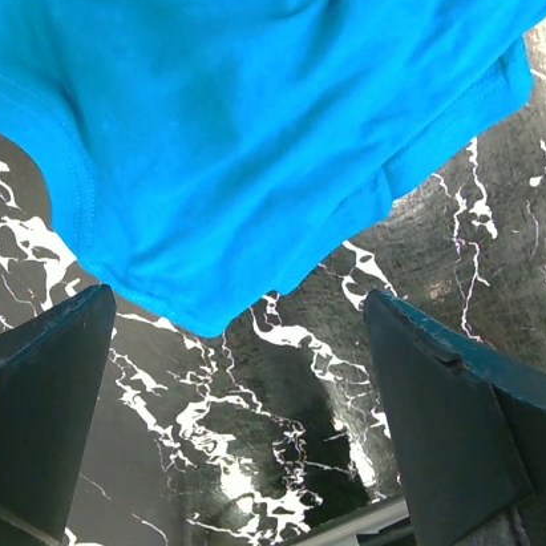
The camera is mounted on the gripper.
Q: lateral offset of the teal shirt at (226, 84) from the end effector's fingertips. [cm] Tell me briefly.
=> 0.6cm to the left or so.
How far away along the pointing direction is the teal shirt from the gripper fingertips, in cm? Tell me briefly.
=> About 10.2cm, forward only.
